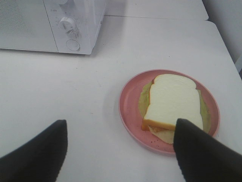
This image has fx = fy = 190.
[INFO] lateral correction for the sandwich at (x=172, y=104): right
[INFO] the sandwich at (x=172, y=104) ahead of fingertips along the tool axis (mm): 229
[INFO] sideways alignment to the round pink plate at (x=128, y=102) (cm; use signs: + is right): +2.4
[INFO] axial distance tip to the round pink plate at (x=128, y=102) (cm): 28.4
